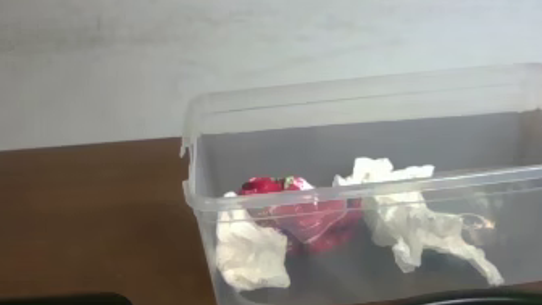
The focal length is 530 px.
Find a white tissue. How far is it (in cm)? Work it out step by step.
Position in the image: (252, 246)
Endpoints: (216, 251), (287, 247)
Apparent size = sqrt((287 - 216)**2 + (251 - 247)**2) = 71 px
Physical size ~ 4.3 cm
Distance = focal length * physical size / apparent size = 530 * 4.3 / 71 = 32.1 cm
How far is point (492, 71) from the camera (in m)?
0.458
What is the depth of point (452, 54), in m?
0.598
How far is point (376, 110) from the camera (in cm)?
46.7
